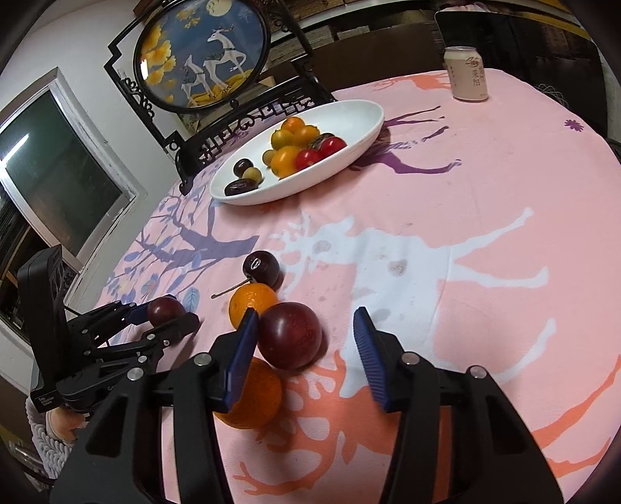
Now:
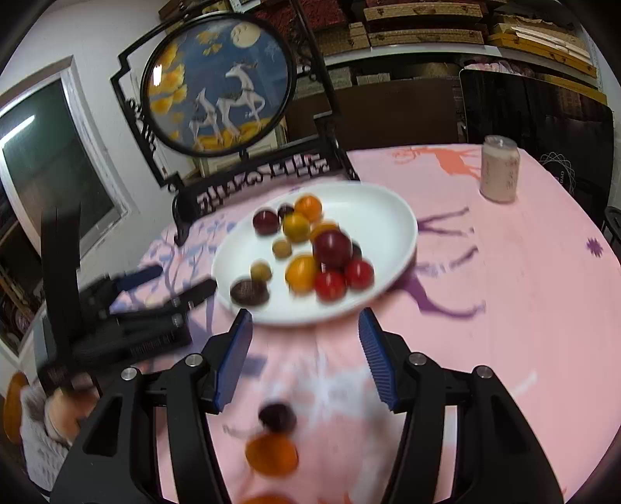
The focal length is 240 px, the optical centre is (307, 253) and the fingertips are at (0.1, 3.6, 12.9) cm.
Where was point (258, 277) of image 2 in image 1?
[250, 177]
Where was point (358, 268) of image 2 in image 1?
[330, 141]
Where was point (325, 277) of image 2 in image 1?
[303, 155]
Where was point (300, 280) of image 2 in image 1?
[283, 164]
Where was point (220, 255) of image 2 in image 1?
[218, 174]
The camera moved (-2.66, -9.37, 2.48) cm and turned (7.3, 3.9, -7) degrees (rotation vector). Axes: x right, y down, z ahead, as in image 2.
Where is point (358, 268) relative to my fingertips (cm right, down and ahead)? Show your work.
Same point in image 1: (330, 141)
Lens distortion: too large to triangulate
Depth by eye ≈ 21.4 cm
Right of the camera = (x - centre x) * depth / focal length = (358 - 307) * 21.4 / 240 = 4.5 cm
Down from the camera = (y - centre y) * depth / focal length = (268 - 253) * 21.4 / 240 = 1.3 cm
Offset = (right, down, depth) - fingertips = (4.5, 1.3, 21.4) - (0.1, 3.6, 12.9) = (4.4, -2.3, 8.5) cm
Between the fingers? no
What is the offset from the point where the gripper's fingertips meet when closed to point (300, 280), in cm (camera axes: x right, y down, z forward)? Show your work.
Same point in image 1: (283, 164)
Lens distortion: small
With the camera's turn undone = (283, 164) rotated by (-7.3, -3.9, 7) degrees = (277, 194)
Disparity in y = 194 - 280 = -86 px
Pixels from centre = 194 - 253 = -59 px
Depth = (focal length * move down - pixels from centre * move ahead) / disparity = (240 * (-9.37) - (-59) * 2.48) / (-86) = (-2248.8 - (-146.32)) / (-86) = -2102.48 / (-86) = 24.4 cm
Right of the camera = (x - centre x) * depth / focal length = (300 - 307) * 24.4 / 240 = -0.7 cm
Down from the camera = (y - centre y) * depth / focal length = (280 - 253) * 24.4 / 240 = 2.7 cm
Offset = (right, down, depth) - fingertips = (-0.7, 2.7, 24.4) - (0.1, 3.6, 12.9) = (-0.8, -0.9, 11.5) cm
Between the fingers? no
